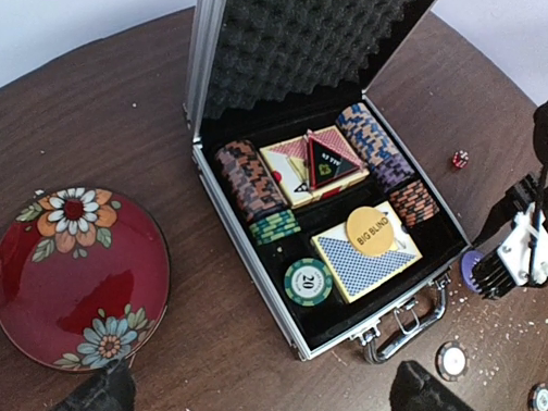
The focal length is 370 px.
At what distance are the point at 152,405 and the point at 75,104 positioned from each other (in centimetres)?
31.2

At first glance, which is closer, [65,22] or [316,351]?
[316,351]

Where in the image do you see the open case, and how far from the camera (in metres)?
(321, 21), 0.259 metres

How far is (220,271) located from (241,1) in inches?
8.28

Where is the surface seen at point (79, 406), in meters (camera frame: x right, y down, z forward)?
(-0.042, 0.045, 0.065)

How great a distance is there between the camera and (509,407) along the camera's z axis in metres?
0.29

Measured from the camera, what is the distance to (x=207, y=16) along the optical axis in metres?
0.19

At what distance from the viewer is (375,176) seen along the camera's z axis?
353 mm

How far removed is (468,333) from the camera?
0.32 meters

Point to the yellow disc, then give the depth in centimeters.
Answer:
(370,231), 31.7 centimeters

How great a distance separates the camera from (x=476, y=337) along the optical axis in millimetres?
321

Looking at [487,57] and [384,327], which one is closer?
[384,327]

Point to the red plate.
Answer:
(82, 275)

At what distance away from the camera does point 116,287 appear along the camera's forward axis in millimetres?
271

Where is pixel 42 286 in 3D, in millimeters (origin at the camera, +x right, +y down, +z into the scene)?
(-189, 68, 255)

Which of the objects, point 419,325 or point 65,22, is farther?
point 65,22

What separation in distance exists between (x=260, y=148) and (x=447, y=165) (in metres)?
0.24

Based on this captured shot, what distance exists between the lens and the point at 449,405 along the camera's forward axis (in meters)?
0.07

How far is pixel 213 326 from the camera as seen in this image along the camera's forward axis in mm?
282

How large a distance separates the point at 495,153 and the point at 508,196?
202mm
